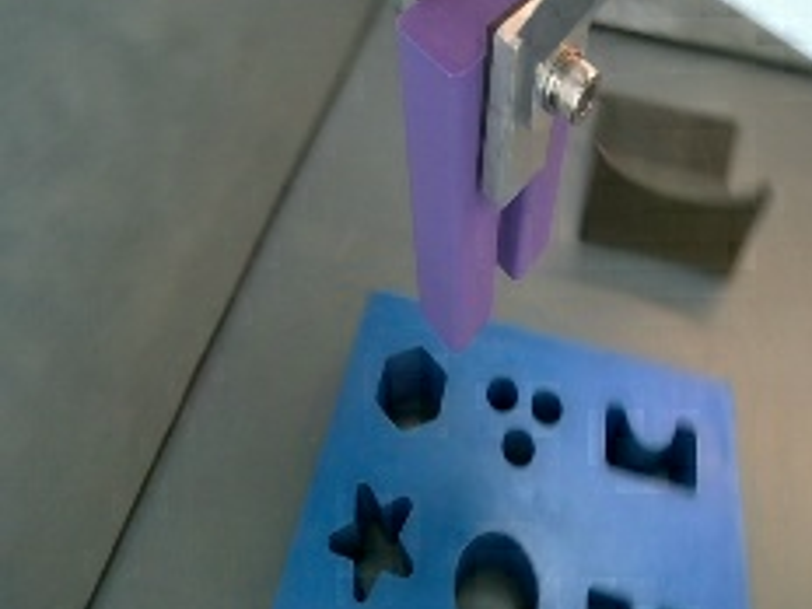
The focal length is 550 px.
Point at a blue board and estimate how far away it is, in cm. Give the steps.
Pixel: (589, 495)
Opposite edges: (313, 491), (736, 491)
Apparent span = 736 − 313 = 423 px
True span ≈ 23.2 cm
Distance from the camera = focal length × true span ÷ apparent span = 550 × 23.2 ÷ 423 = 30.2 cm
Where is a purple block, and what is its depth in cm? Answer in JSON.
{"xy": [463, 236], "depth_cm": 15.6}
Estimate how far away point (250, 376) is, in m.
0.393
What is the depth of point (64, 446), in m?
0.321
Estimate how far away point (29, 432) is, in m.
0.310
